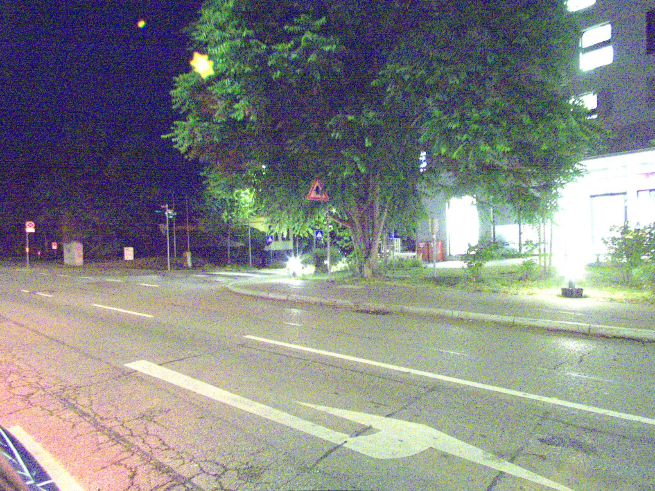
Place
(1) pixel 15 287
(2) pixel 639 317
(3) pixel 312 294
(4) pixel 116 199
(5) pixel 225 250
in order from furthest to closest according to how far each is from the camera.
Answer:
(5) pixel 225 250 → (4) pixel 116 199 → (1) pixel 15 287 → (3) pixel 312 294 → (2) pixel 639 317

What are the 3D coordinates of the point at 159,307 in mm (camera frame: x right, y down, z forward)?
(-3977, 1422, 9769)

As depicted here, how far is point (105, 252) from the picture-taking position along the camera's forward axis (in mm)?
29939

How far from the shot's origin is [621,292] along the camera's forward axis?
28.6 feet

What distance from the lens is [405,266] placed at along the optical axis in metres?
19.7

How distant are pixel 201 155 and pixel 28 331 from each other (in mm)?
5761

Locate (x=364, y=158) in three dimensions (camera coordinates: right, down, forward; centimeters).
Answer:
(89, -204, 977)

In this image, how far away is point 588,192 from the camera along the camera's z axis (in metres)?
20.7

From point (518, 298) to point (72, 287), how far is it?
14865 mm

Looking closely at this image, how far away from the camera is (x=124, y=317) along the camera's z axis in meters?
8.40

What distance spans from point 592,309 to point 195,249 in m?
39.6

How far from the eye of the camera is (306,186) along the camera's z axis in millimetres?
13309

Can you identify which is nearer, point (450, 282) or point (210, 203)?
point (450, 282)

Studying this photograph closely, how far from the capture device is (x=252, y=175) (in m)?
11.4

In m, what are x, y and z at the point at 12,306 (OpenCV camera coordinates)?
(-7.71, 1.46, 10.20)

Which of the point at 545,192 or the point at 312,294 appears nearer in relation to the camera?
the point at 312,294

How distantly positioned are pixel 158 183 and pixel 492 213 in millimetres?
26937

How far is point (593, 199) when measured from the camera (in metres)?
18.4

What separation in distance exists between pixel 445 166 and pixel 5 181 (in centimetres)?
5076

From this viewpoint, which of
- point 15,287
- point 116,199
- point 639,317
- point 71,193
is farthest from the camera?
point 116,199

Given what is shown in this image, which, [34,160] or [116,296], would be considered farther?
[34,160]

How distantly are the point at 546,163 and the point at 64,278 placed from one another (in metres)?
21.0

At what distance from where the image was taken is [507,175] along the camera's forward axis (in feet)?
39.2
